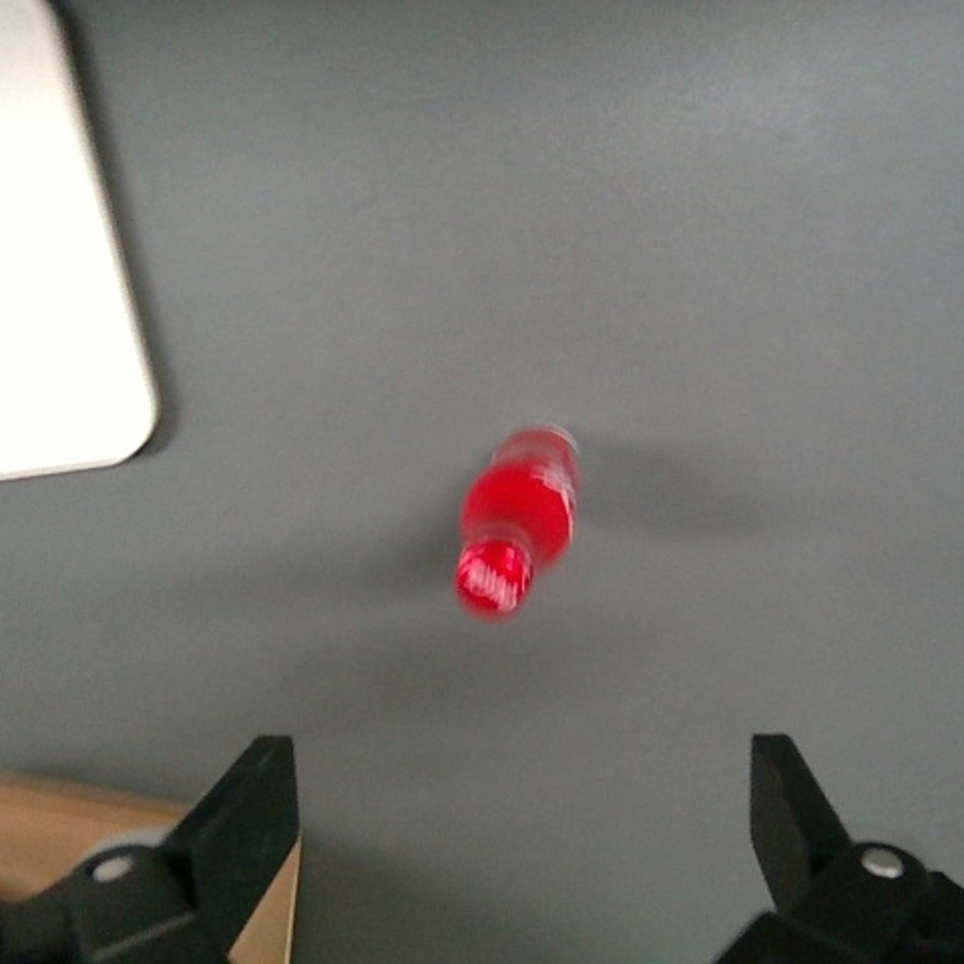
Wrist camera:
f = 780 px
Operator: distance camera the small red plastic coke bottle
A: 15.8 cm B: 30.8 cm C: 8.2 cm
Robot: B
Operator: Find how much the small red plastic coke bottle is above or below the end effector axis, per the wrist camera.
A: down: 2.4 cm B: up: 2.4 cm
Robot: B
